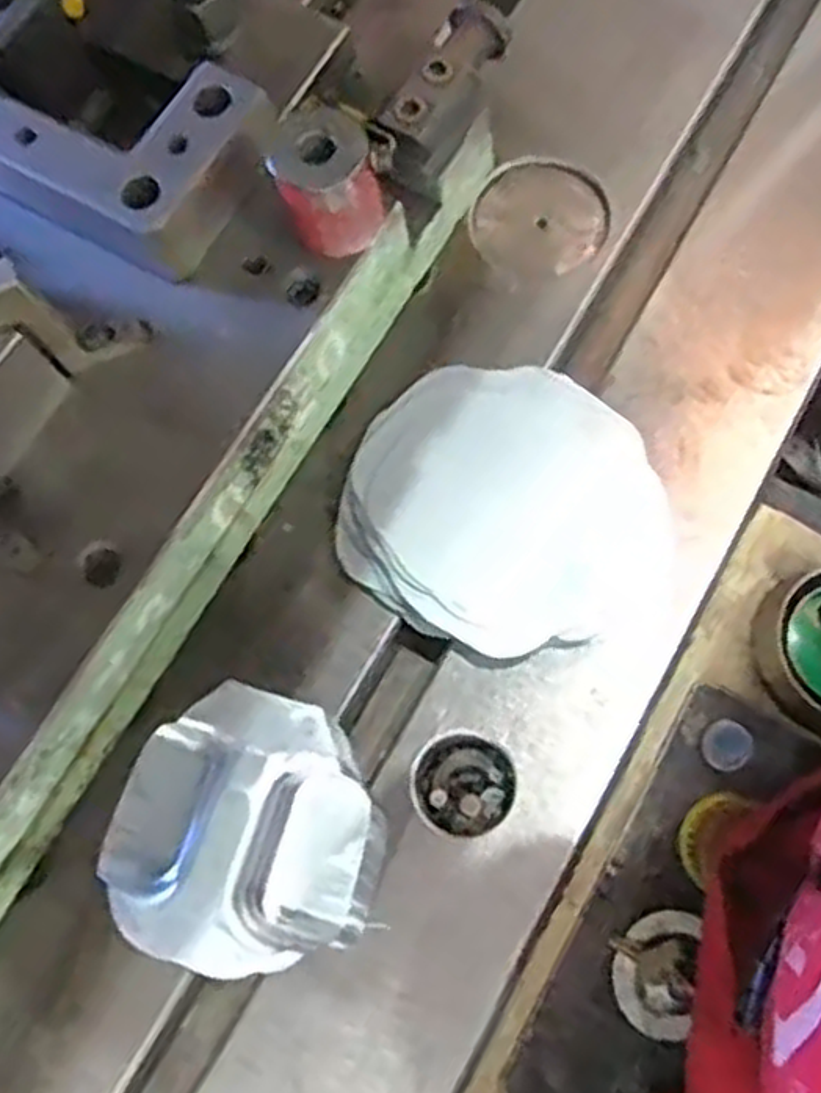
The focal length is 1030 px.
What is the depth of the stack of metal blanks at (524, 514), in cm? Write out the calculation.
Opposite edges: (334, 527), (673, 529)
Actual span ≈ 18.9 cm
Apparent span = √((673 − 334)² + (529 − 527)²) = 339 px
Distance from the camera = focal length × actual span / apparent span = 1030 × 18.9 / 339 = 57.4 cm
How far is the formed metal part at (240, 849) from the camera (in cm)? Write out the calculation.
Opposite edges: (237, 681), (237, 981)
Actual span ≈ 13.4 cm
Apparent span = 981 − 681 = 300 px
Distance from the camera = focal length × actual span / apparent span = 1030 × 13.4 / 300 = 46.0 cm
